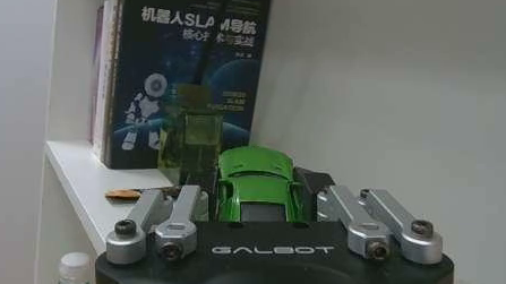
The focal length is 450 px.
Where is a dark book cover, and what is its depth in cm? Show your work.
Position in the image: (171, 1)
Opposite edges: (117, 62), (257, 81)
Size in the image = √((257 - 117)² + (81 - 62)²) = 141 px
Physical size ≈ 19.4 cm
Depth = focal length · physical size / size in the image = 450 · 19.4 / 141 = 61.9 cm
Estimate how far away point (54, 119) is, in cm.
66.9
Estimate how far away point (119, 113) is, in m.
0.57
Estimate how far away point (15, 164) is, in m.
1.04
